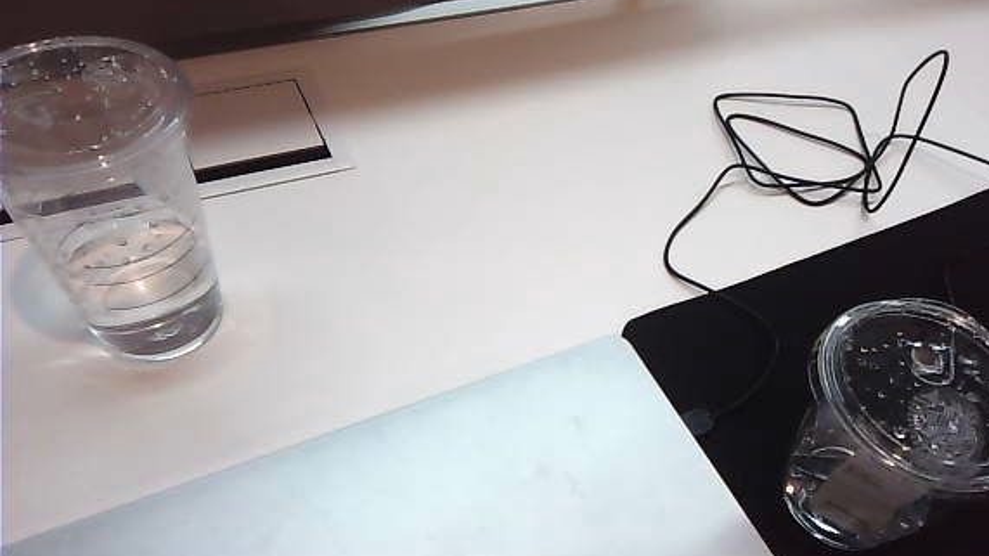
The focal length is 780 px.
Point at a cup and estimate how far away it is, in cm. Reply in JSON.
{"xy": [97, 181], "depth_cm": 32.3}
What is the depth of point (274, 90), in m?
0.585
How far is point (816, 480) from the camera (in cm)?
37.4
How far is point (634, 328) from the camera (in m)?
0.474
